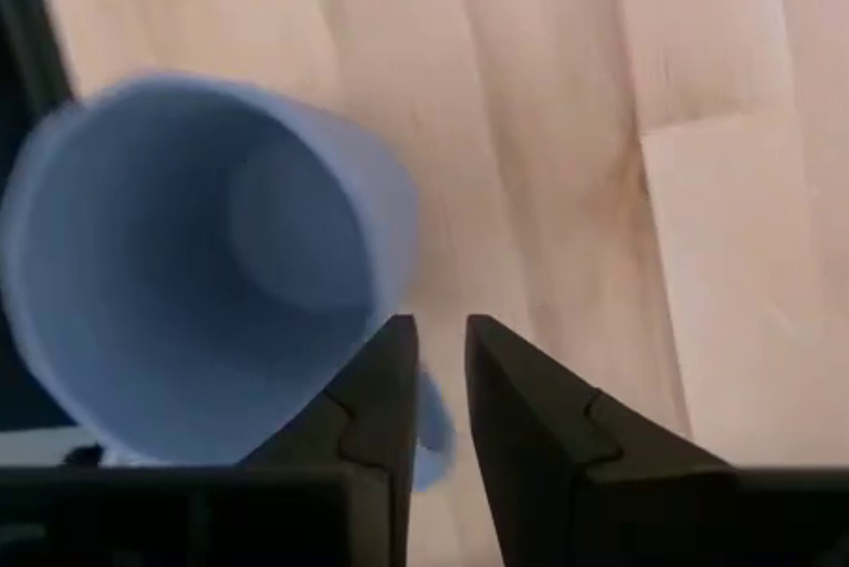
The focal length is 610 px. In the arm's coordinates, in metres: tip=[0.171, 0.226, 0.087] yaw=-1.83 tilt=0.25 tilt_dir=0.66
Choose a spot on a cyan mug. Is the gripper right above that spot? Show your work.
Cyan mug: pixel (206, 232)
Going straight down, the gripper lands at: (483, 225)
Offset right in the picture ≈ -0.094 m
Offset up in the picture ≈ -0.003 m
Picture right, in the arm's axes = (cos(yaw), sin(yaw)) = (cos(-1.83), sin(-1.83)) = (-0.256, -0.967)
Picture up, in the arm's axes = (-sin(yaw), cos(yaw)) = (0.967, -0.256)
Move = offset right × picture right + offset up × picture up = -0.094 × (-0.256, -0.967) + (-0.003) × (0.967, -0.256) = (0.021, 0.092) m
Target = tip + move = (0.171, 0.226) + (0.021, 0.092) = (0.192, 0.318) m
Distance to move = √(0.021² + 0.092²) = 0.094 m
Lined up (within 0.02 m)? 0.094 ≥ 0.02, so no
